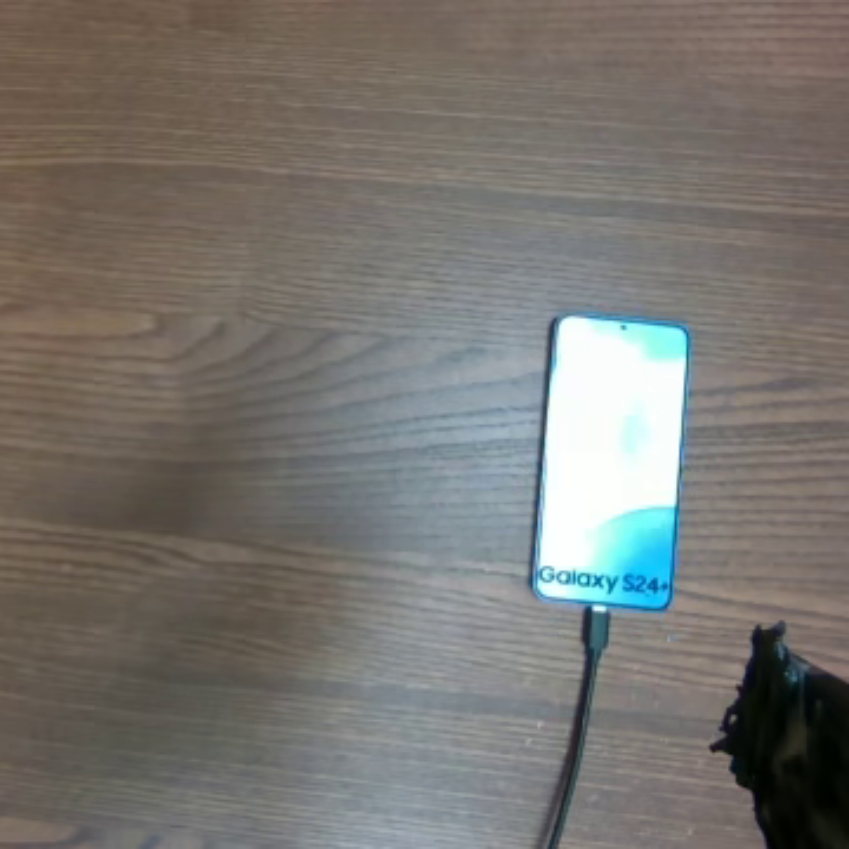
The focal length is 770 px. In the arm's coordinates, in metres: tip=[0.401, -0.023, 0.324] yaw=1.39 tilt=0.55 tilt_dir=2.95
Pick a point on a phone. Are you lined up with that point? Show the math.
Phone: at (616, 380)
Going straight down, the gripper lands at: (313, 544)
Gap right in the image ≈ 0.165 m
Gap up in the image ≈ 0.091 m
Image right, in the arm's axes = (cos(yaw), sin(yaw)) = (cos(1.39), sin(1.39)) = (0.180, 0.984)
Image up, in the arm's axes = (-sin(yaw), cos(yaw)) = (-0.984, 0.180)
Move = gap right × image right + gap up × image up = 0.165 × (0.180, 0.984) + 0.091 × (-0.984, 0.180) = (-0.060, 0.179) m
Target = tip + move = (0.401, -0.023) + (-0.060, 0.179) = (0.341, 0.156) m
Length of the move = √((-0.060)² + 0.179²) = 0.189 m
Lined up (within 0.02 m)? 0.189 ≥ 0.02, so no
